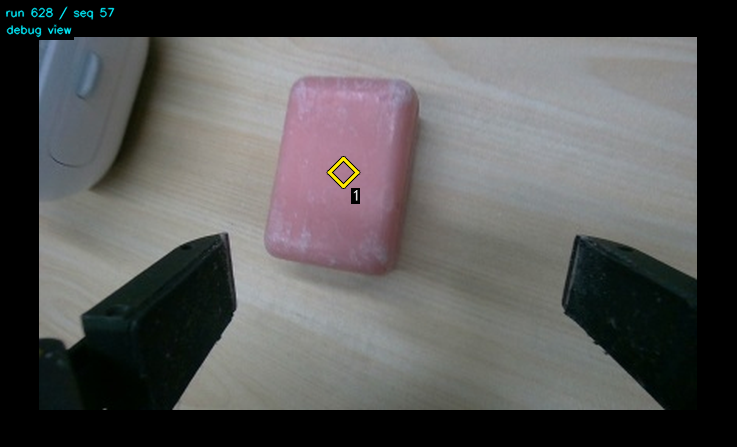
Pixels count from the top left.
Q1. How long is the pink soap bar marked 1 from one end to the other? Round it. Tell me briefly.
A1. 8 centimeters end to end.

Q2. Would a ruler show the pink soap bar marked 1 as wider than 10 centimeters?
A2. No.

